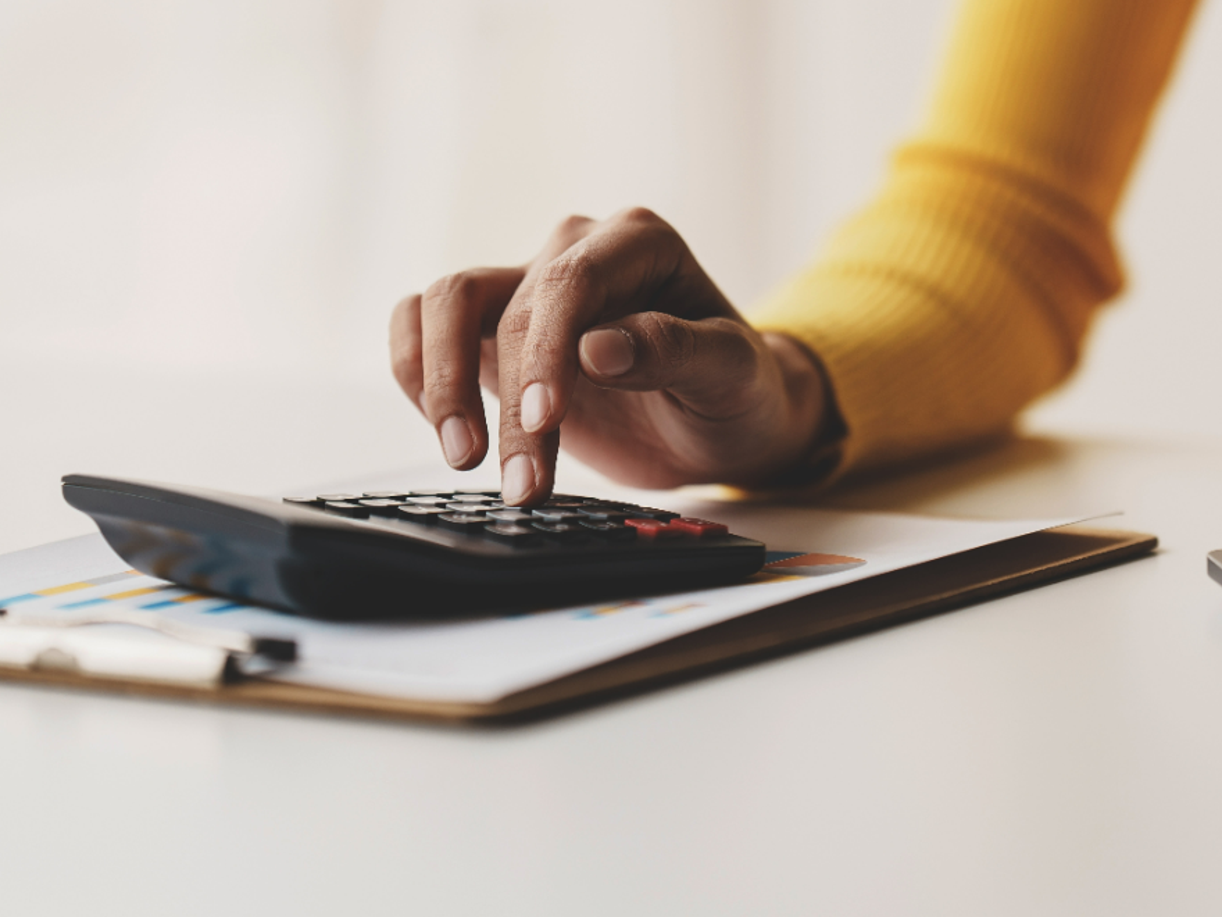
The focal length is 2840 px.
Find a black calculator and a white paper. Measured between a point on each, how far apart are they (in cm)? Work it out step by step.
Black calculator: pixel (406, 548), depth ≈ 68.1 cm
White paper: pixel (440, 642), depth ≈ 68.0 cm
Offset across the image ≈ 2.4 cm
Depth offset = 68.1 − 68.0 = 0.1 cm
Straight-line distance = √(offset across the image² + depth offset²) = √(2.4² + 0.1²) = 2.4 cm
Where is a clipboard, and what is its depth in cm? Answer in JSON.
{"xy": [592, 681], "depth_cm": 66.2}
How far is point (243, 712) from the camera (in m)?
0.659
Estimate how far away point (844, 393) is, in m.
0.981
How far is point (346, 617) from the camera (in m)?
0.701
